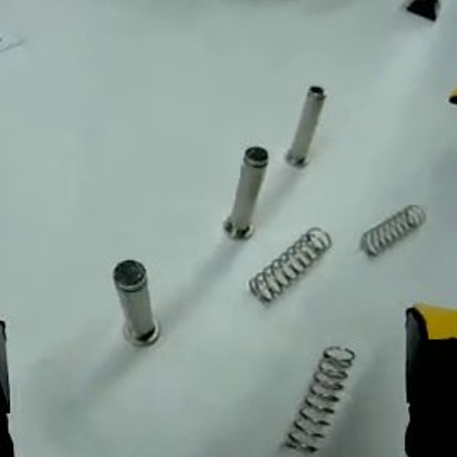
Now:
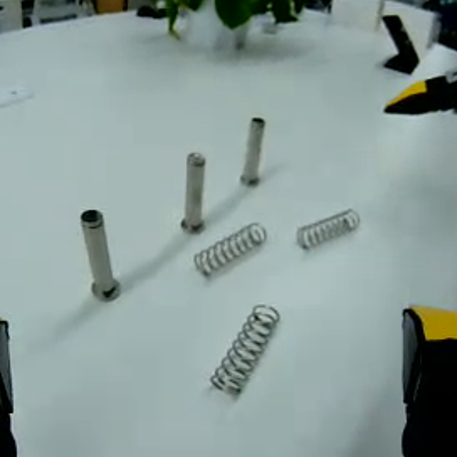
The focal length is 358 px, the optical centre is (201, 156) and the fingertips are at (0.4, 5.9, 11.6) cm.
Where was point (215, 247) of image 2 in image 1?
[273, 266]
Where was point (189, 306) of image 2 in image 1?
[248, 347]
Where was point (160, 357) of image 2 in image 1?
[221, 418]
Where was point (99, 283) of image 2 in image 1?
[134, 325]
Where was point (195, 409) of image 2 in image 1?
out of view
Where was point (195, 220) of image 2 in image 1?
[244, 223]
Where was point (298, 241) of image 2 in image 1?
[362, 246]
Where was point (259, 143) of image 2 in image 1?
[316, 119]
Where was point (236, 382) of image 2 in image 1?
[313, 441]
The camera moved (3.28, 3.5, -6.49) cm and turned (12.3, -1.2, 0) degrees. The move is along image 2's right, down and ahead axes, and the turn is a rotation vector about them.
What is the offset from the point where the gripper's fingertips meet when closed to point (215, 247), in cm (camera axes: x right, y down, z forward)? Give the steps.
Same point in image 1: (273, 266)
Lens distortion: small
With the camera's turn undone = (273, 266) rotated by (-12.3, 1.2, 0) degrees = (288, 358)
Disparity in y = 358 − 247 = 111 px
Pixels from centre = 358 − 156 = 202 px
Depth = (focal length × move down − pixels from centre × move ahead) ÷ disparity = (358 × 3.5 − 202 × (-6.49)) ÷ 111 = (1253 − (-1310.98)) ÷ 111 = 2563.98 ÷ 111 = 23.1 cm
Right of the camera ≈ 1.0 cm
Down from the camera ≈ 6.0 cm
From the fingertips = (right, down, depth) − fingertips = (1.0, 6.0, 23.1) − (0.4, 5.9, 11.6) = (0.6, 0.1, 11.5) cm
Would the fingertips close on that exact spot? no
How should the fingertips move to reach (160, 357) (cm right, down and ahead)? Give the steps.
Same point in image 1: (221, 418)
Lens distortion: too large to triangulate
Depth by eye ≈ 16.5 cm
Right of the camera ≈ -2.1 cm
Down from the camera ≈ 10.5 cm
From the fingertips = (right, down, depth) − fingertips = (-2.1, 10.5, 16.5) − (0.4, 5.9, 11.6) = (-2.5, 4.6, 4.9) cm
Would the fingertips close on that exact spot? no
